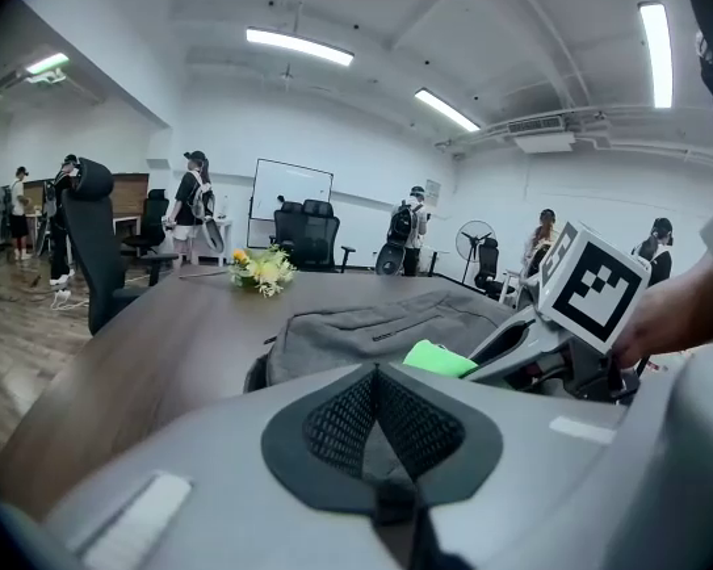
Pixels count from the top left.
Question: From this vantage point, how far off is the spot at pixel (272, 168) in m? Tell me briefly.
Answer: Approximately 2.50 meters.

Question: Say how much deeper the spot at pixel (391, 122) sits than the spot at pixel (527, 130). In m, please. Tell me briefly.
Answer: Around 1.33 meters, I think.

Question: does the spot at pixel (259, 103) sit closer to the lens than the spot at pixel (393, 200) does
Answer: Yes

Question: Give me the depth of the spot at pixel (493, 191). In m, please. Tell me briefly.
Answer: The spot at pixel (493, 191) sits about 3.17 meters away.

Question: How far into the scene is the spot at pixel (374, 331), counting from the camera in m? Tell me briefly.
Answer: That's 0.33 meters.

